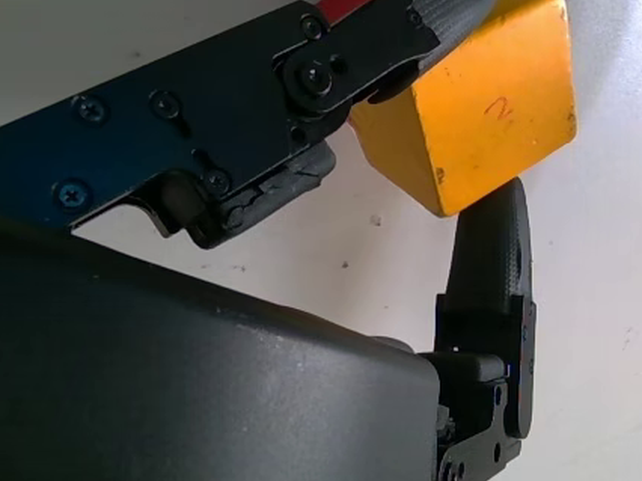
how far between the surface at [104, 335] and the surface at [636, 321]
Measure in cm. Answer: Approximately 36.2 centimeters
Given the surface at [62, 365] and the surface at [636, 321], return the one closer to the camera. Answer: The surface at [62, 365]
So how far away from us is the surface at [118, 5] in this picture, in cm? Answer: Approximately 20.0 centimeters
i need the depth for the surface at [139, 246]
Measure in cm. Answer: Approximately 24.4 centimeters
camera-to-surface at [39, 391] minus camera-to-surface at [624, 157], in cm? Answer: Approximately -23.1 centimeters
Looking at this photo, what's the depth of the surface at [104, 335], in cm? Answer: Approximately 5.9 centimeters
